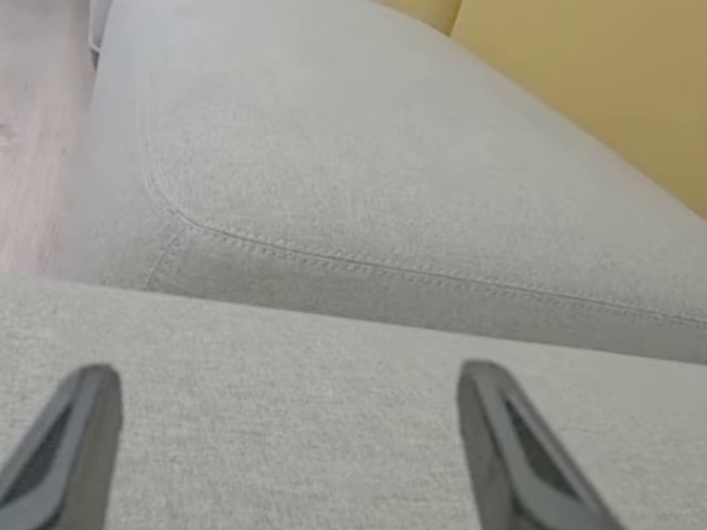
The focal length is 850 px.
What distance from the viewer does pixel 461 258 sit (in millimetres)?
551

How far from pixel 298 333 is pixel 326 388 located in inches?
1.78

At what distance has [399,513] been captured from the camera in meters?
0.231

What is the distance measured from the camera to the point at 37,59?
1.849m

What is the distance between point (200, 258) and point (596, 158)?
1.590ft

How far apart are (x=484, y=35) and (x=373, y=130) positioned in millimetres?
857

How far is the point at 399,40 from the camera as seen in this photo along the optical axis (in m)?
1.119

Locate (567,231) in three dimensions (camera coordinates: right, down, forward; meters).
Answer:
(0.150, -0.023, 0.619)

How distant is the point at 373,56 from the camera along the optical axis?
95.8cm

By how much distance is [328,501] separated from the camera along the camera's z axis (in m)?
0.228

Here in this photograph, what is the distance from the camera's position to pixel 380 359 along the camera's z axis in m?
0.327

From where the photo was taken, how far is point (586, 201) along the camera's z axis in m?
0.678

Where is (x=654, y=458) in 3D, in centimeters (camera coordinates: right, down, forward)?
(10.7, 7.0, 30.8)

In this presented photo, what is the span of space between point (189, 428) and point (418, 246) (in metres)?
0.321

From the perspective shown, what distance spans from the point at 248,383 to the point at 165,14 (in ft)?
2.516

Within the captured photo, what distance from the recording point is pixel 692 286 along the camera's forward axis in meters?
0.627

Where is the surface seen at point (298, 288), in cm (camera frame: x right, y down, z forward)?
(-3.3, 1.4, 50.4)

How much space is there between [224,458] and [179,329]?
0.265 feet
